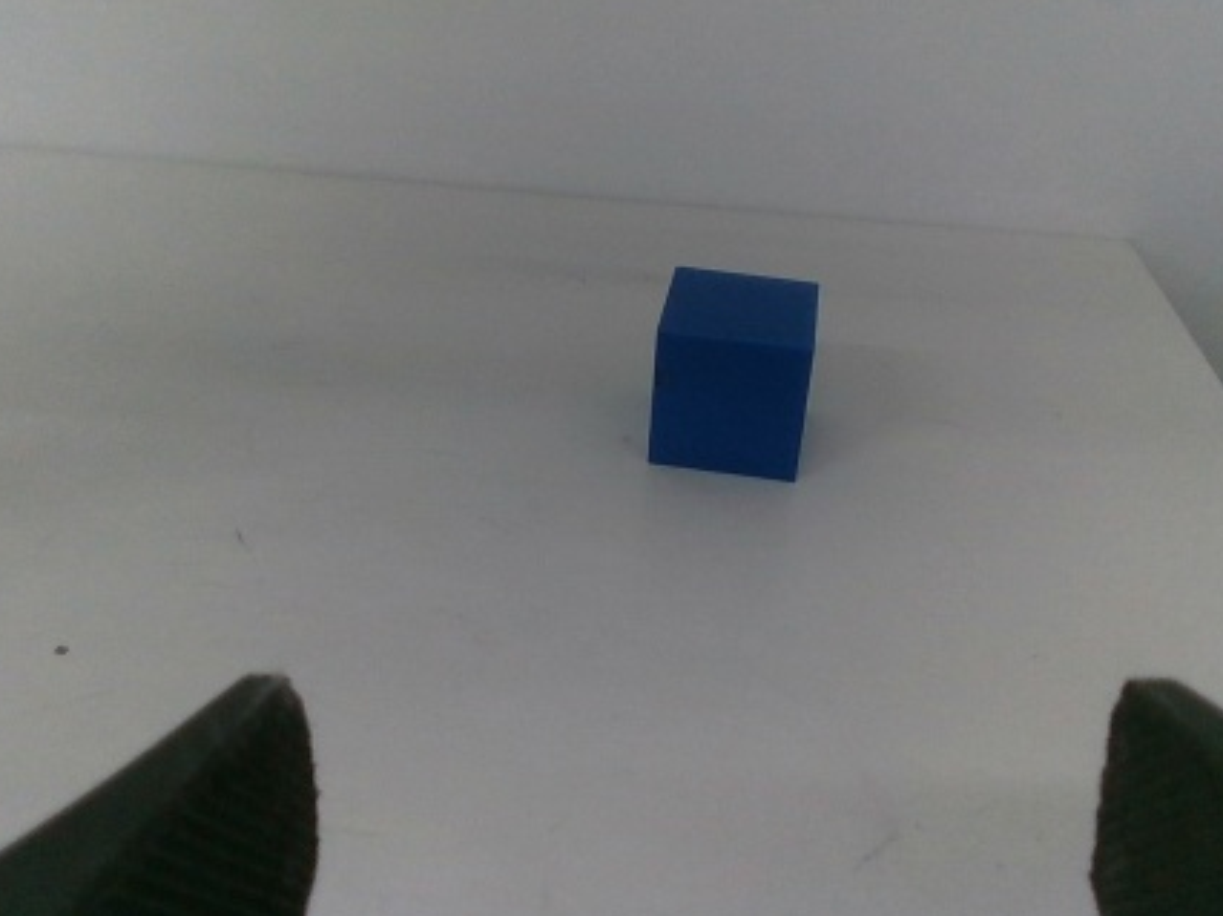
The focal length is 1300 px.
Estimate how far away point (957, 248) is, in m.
0.63
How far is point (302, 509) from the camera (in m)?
0.41
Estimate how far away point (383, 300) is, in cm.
53.6
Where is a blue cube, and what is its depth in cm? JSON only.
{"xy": [739, 320], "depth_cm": 43.0}
